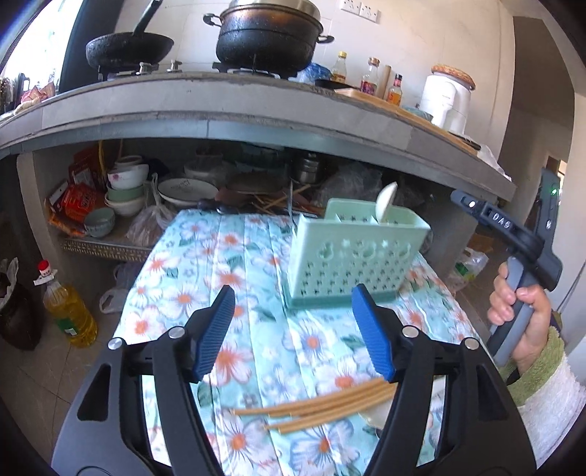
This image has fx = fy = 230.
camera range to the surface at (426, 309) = 32.4 centimetres
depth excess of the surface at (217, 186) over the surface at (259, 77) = 43.6 centimetres
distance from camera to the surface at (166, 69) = 61.6 centimetres
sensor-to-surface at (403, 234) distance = 26.6 centimetres
